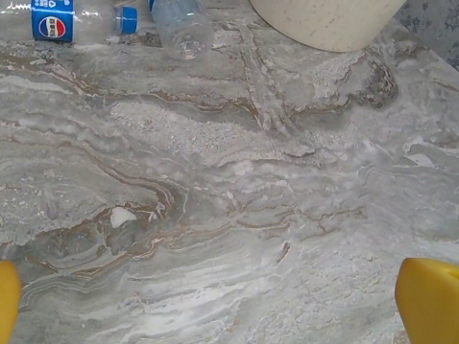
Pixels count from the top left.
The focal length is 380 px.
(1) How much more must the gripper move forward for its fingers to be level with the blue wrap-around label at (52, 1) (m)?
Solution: 0.343 m
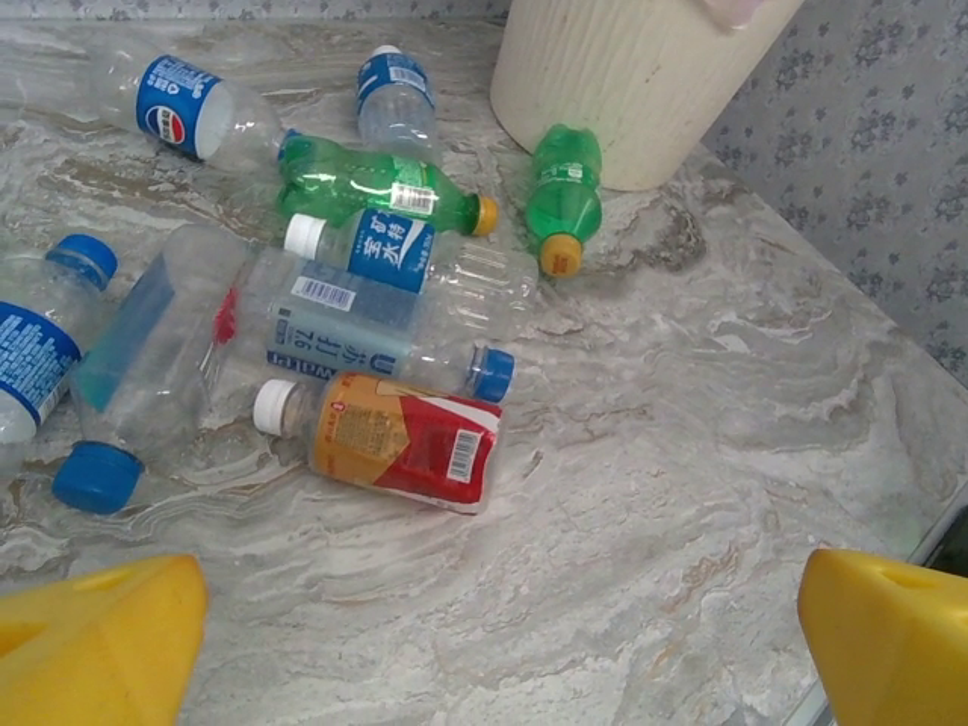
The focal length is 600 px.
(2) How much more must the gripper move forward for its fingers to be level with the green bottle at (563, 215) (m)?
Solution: 0.392 m
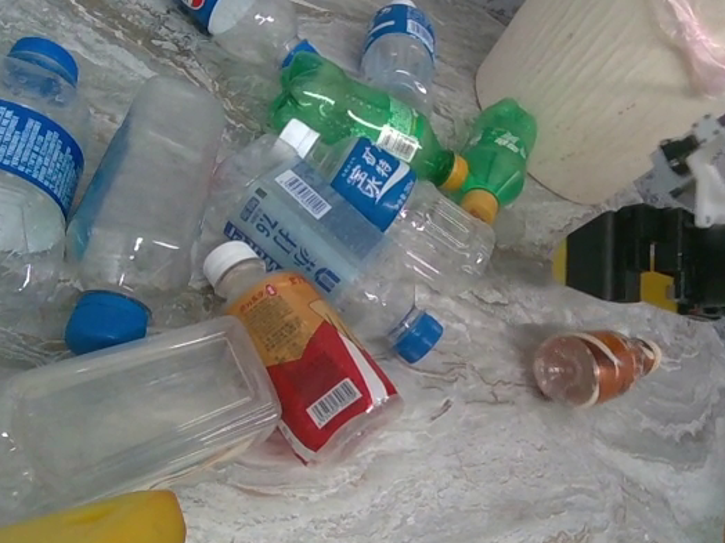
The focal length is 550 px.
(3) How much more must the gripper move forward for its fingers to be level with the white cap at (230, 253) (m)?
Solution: 0.215 m
